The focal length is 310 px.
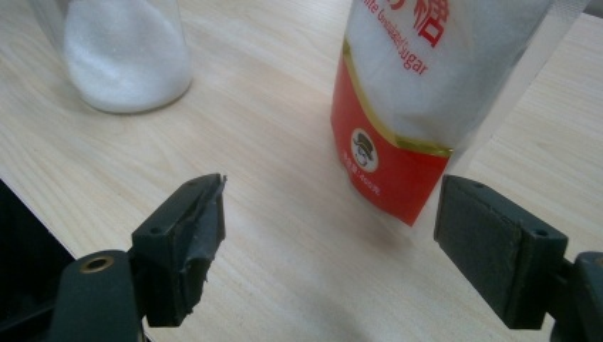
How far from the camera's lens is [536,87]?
28.5 cm

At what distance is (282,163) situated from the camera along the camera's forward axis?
195mm

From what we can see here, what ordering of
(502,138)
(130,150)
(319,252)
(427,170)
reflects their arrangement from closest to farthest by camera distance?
(427,170), (319,252), (130,150), (502,138)

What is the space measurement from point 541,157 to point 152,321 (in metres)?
0.260

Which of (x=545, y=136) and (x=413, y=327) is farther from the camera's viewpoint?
(x=545, y=136)

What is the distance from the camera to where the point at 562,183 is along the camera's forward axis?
0.676 feet

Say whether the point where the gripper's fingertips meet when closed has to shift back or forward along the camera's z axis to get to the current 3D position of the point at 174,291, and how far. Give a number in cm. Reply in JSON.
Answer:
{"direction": "back", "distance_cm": 4.7}

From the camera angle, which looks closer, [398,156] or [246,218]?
[398,156]

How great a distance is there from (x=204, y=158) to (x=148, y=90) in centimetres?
6.3

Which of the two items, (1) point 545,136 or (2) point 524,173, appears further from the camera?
(1) point 545,136

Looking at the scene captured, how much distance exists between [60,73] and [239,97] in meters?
0.139

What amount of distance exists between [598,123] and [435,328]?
24.7 cm

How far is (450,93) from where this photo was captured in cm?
10.3

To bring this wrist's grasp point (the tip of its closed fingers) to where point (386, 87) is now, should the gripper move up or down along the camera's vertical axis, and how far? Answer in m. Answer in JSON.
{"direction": "up", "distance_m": 0.041}

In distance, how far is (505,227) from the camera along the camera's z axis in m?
0.069

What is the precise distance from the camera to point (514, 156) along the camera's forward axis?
0.219 m

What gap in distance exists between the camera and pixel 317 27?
1.062ft

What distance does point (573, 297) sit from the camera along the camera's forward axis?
0.058m

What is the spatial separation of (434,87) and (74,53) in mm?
196

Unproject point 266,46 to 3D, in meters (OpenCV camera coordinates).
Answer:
(-0.032, -0.117, 0.290)

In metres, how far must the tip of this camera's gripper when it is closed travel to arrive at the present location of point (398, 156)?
0.041

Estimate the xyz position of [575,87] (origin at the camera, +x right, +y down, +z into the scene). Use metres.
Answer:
(0.260, -0.079, 0.291)

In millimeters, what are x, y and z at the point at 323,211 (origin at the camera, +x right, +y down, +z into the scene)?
(13, 23, 174)

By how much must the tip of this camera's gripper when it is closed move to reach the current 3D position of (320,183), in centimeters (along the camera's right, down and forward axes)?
(0.3, 0.1, 7.5)

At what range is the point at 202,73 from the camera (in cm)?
25.1

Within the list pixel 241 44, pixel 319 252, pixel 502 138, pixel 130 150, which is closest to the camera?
pixel 319 252

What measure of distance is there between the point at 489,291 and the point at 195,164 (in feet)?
0.530
